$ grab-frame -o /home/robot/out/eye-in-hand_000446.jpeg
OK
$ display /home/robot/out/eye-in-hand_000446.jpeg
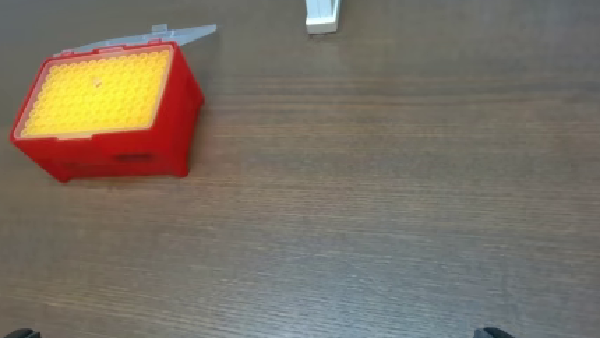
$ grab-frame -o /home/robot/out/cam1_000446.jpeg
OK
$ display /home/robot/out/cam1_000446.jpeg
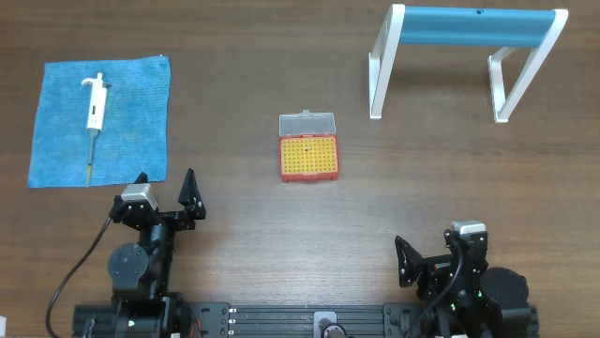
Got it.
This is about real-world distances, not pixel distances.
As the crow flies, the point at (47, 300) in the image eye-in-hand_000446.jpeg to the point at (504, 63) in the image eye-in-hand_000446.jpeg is 369mm.
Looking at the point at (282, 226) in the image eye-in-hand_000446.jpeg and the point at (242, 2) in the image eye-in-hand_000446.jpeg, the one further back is the point at (242, 2) in the image eye-in-hand_000446.jpeg.
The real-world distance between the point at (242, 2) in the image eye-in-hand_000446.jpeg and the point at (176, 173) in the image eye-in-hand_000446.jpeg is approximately 198mm.
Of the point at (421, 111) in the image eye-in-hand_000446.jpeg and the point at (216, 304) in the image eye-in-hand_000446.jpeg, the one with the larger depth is the point at (421, 111) in the image eye-in-hand_000446.jpeg.
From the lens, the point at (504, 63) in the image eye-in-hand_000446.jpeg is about 346mm away.
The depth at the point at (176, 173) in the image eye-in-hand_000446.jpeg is 341mm.
